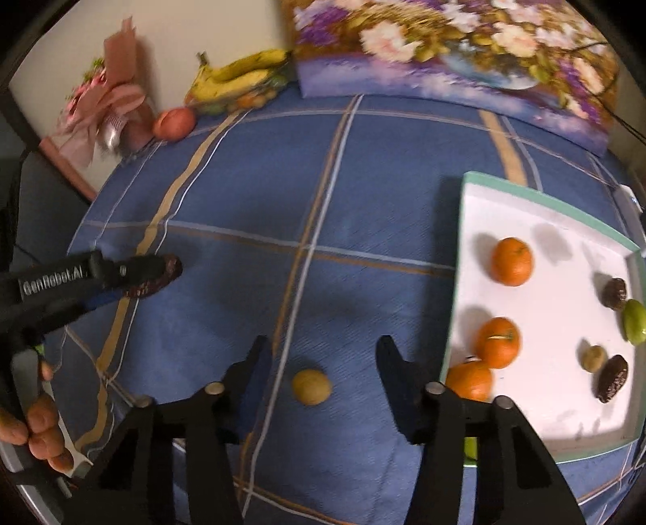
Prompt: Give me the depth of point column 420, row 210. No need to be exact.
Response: About 20 centimeters

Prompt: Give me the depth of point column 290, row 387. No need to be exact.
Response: About 17 centimeters

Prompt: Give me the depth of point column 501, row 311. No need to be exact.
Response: About 15 centimeters

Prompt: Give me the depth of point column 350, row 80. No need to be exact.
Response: About 29 centimeters

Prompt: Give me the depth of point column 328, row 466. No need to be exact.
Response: About 14 centimeters

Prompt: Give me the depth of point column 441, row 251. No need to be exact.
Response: About 19 centimeters

